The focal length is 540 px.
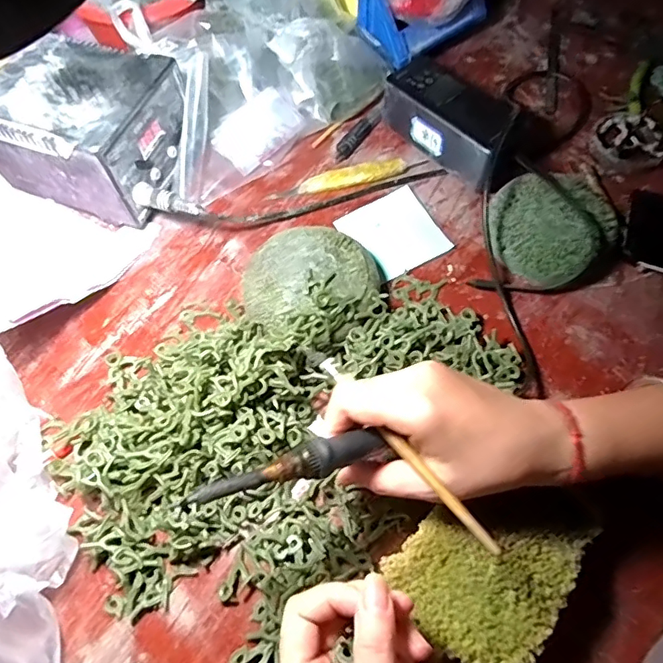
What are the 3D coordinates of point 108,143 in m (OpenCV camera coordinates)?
(-0.164, -0.138, 0.400)

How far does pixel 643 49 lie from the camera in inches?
22.39

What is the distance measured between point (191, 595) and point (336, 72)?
1.470 ft

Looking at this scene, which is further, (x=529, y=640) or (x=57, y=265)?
(x=57, y=265)

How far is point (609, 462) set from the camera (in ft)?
0.953

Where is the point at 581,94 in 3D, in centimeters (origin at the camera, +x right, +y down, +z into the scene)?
(25.7, -24.2, 56.2)

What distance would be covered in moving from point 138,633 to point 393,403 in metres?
0.224

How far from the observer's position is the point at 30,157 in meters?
0.435

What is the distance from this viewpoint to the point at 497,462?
0.286 meters

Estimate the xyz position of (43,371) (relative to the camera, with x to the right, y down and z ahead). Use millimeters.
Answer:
(-223, 31, 414)

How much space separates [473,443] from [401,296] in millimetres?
182

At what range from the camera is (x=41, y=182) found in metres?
0.466

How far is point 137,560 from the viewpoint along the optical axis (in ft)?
1.110

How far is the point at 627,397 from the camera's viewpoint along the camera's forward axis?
318mm

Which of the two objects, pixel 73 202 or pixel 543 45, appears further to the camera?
pixel 543 45

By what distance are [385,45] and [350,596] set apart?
1.615ft

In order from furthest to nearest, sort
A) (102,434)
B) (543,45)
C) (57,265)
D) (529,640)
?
(543,45), (57,265), (102,434), (529,640)

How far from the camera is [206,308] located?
0.441 meters

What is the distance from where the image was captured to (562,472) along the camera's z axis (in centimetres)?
29.2

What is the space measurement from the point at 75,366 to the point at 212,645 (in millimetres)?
229

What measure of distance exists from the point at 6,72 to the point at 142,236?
0.542 feet

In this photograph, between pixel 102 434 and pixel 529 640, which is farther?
pixel 102 434

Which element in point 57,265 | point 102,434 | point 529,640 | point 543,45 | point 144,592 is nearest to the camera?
point 529,640
